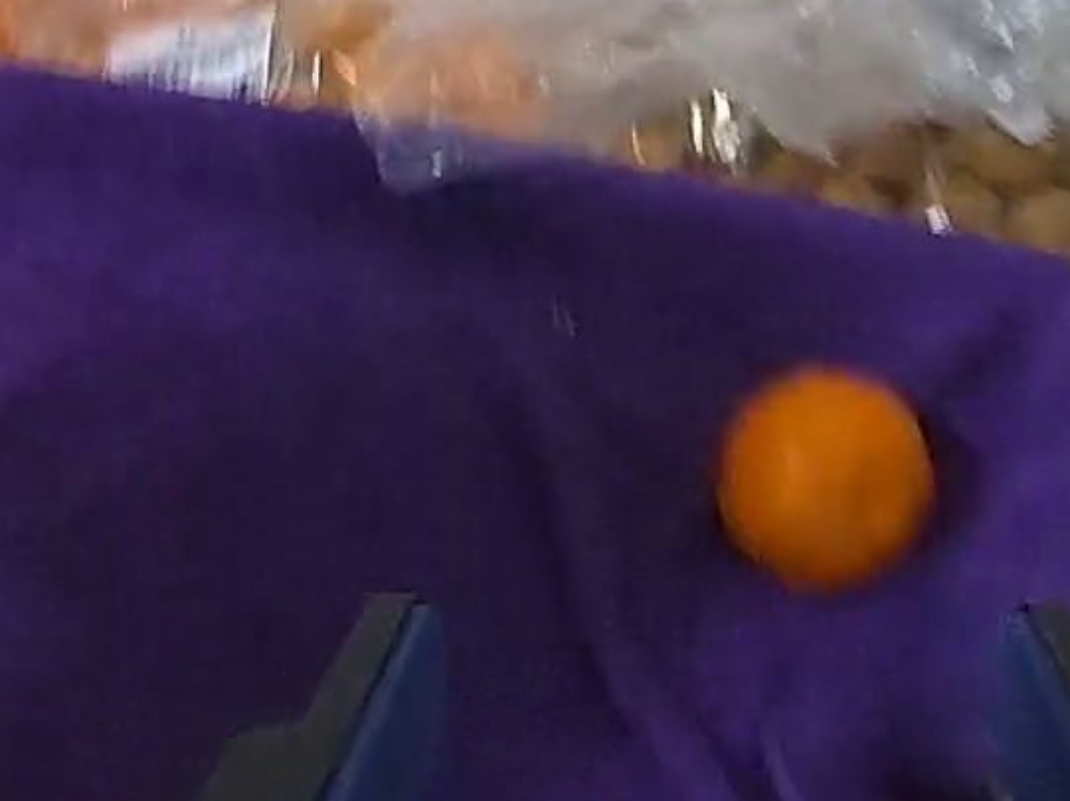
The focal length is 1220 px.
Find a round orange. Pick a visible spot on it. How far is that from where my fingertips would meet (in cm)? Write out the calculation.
Where the fingertips would meet: at (727, 650), depth: about 12.9 cm
Round orange: at (821, 461), depth: about 22.8 cm
Ahead = object depth - fingertip depth = 22.8 - 12.9 = 9.9 cm
Right of the fingertips: about 1.8 cm
Down from the fingertips: about -0.9 cm
Total distance = sqrt(ahead^2 + right^2 + down^2) = sqrt(9.9^2 + 1.8^2 + (-0.9)^2) = 10.1 cm
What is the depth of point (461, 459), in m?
0.259
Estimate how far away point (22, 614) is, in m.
0.216
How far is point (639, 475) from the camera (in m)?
0.258
